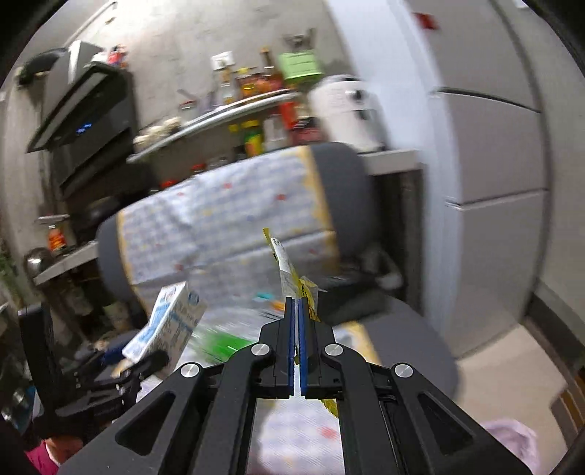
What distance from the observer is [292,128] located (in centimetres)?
65.5

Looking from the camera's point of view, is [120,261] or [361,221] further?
[120,261]

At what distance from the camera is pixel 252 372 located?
0.07m

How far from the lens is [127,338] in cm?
49.7

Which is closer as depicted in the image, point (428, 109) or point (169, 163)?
point (428, 109)

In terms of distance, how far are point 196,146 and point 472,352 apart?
147.0 cm

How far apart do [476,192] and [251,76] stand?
0.89 meters

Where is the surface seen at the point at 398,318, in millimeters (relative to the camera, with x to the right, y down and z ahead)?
(195, 130, 379)

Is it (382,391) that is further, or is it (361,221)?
(361,221)

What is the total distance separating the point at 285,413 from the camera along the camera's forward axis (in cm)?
25.7

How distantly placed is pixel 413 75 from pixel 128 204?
128.1cm

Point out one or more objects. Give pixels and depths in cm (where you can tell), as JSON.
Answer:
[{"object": "pale fridge", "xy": [490, 183]}, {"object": "green plastic bottle", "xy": [223, 344], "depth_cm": 33.5}, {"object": "carton", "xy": [166, 325], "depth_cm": 18.8}, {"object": "white appliance", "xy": [347, 110], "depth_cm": 62.9}]

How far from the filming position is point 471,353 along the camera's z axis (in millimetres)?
617

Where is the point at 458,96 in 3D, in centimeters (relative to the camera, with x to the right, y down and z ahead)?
(36.5, -34.1, 31.3)

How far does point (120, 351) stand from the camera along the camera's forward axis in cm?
18.9

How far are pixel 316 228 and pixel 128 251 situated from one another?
53.9 centimetres

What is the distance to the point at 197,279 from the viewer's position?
1.727 ft

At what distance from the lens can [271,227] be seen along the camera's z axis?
19.27 inches
